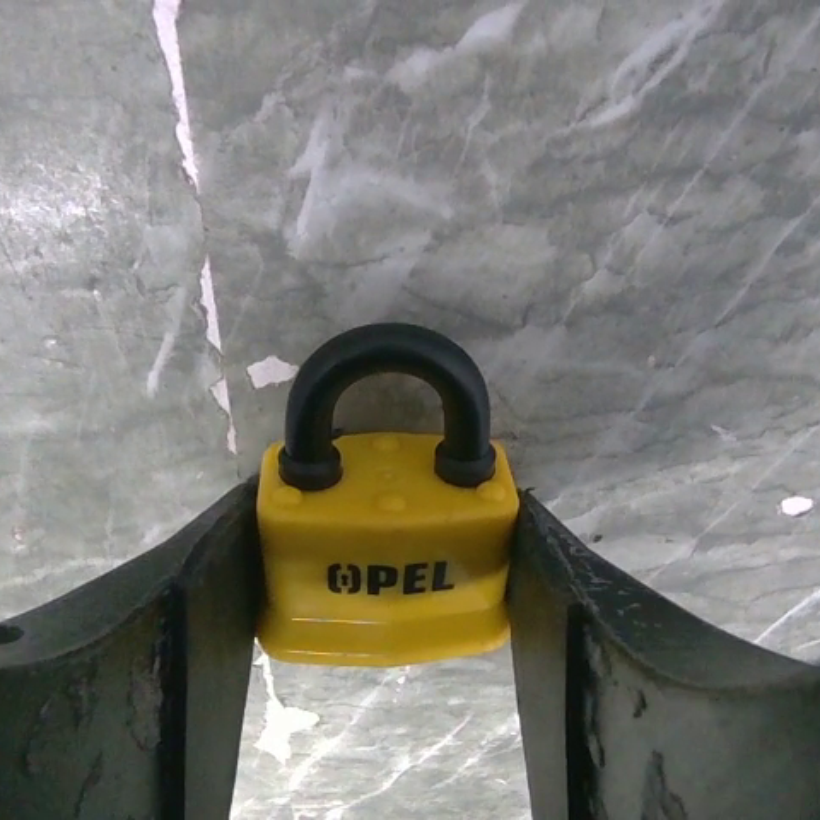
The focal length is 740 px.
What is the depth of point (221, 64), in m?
0.098
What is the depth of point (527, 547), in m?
0.115
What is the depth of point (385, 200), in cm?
11.1
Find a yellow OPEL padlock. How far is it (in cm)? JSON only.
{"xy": [383, 504], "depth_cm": 12.2}
